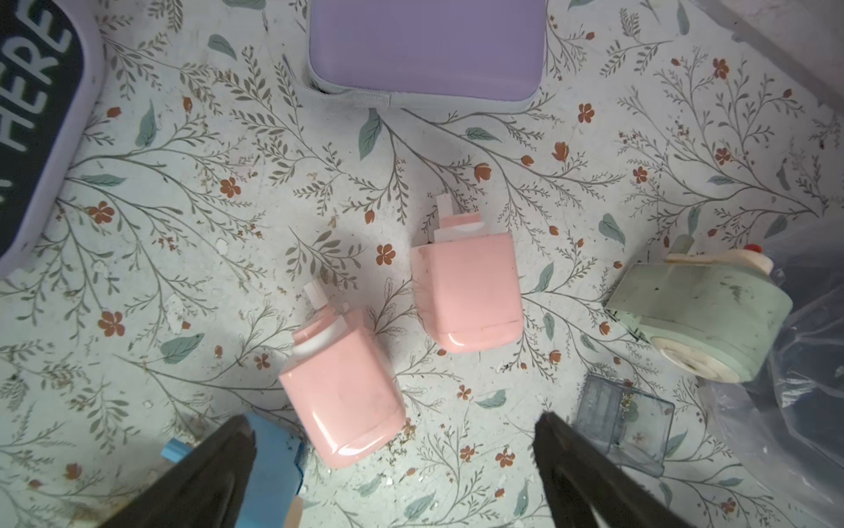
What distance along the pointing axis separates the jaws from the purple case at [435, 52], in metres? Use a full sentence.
In the gripper's forward direction, the gap from the tips to the purple case at [435, 52] measures 0.171 metres.
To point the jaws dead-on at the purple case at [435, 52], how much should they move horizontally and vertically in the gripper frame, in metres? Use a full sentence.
In the gripper's frame, pointing the fingers straight at the purple case at [435, 52] calls for a shift of 0.023 metres right and 0.116 metres up.
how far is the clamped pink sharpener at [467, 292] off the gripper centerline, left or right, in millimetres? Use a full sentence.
Lining my fingers up with the clamped pink sharpener at [467, 292] takes a sideways move of 37 millimetres right.
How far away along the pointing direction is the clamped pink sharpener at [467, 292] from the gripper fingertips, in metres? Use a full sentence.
Looking down the gripper's axis, the fingertips are behind the clamped pink sharpener at [467, 292] by 0.079 metres.
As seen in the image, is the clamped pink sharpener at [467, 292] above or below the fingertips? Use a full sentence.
The clamped pink sharpener at [467, 292] appears above the fingertips in the image.
